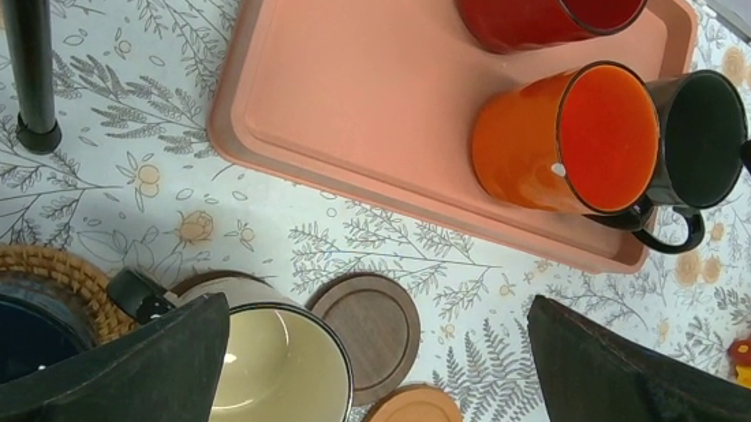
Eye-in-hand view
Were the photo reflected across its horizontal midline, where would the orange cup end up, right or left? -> Right.
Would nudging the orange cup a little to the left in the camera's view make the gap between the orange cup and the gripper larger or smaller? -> Smaller.
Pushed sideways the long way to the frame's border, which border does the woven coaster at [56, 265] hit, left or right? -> Right.
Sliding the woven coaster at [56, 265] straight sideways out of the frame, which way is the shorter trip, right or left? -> Left.
